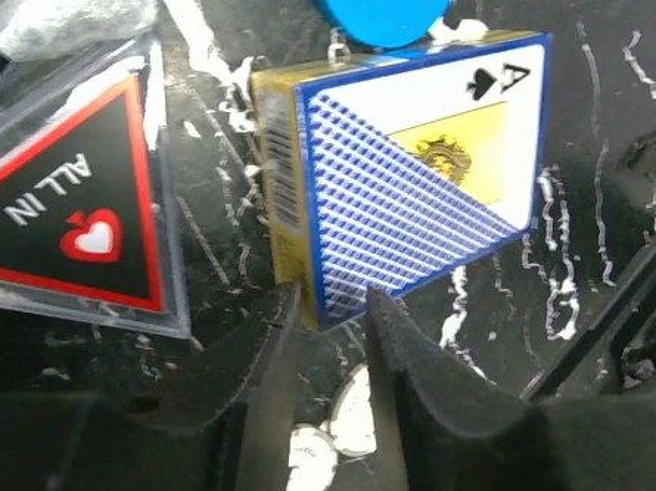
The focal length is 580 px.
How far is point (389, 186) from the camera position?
0.487 feet

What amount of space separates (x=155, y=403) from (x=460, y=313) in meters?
0.17

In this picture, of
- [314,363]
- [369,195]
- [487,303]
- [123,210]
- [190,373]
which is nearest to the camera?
[190,373]

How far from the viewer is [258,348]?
0.10 metres

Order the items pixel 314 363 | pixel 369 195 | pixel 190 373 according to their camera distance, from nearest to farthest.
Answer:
pixel 190 373 < pixel 369 195 < pixel 314 363

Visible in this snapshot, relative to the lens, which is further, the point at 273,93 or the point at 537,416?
the point at 273,93

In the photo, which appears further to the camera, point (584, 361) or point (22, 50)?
point (584, 361)

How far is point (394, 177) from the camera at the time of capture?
0.15m

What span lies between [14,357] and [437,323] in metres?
0.14

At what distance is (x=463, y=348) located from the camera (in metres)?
0.23

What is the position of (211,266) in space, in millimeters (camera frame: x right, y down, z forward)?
(-30, 5, 149)

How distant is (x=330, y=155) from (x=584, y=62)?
0.14 meters

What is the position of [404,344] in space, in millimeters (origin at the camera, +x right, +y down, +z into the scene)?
(13, 17, 101)

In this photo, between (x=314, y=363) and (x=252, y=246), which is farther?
(x=314, y=363)

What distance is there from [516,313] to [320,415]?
0.343 ft

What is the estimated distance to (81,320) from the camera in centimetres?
12.3

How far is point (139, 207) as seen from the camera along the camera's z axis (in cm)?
12.2

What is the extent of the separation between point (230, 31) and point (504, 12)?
0.10 m

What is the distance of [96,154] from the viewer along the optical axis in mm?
113

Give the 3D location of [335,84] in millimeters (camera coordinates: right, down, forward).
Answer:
(2, -36, 128)

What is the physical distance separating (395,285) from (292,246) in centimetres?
3.4

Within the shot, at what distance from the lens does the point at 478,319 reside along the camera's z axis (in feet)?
0.76

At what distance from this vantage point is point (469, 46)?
0.15 meters
